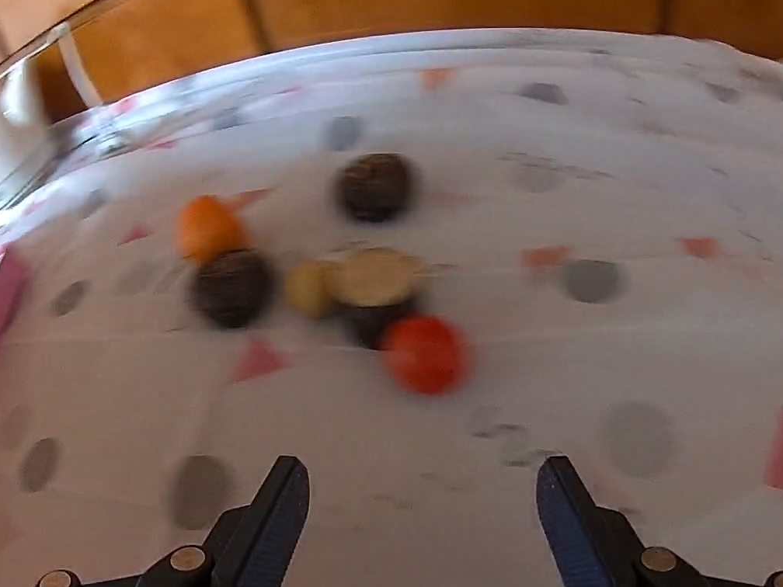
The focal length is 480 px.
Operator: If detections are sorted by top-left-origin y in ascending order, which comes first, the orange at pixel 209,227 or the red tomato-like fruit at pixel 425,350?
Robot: the orange
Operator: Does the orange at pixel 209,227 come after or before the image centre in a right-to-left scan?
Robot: after
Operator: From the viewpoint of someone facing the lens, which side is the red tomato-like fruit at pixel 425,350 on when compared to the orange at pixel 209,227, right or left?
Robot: left
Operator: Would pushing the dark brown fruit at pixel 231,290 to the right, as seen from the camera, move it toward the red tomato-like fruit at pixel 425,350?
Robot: yes
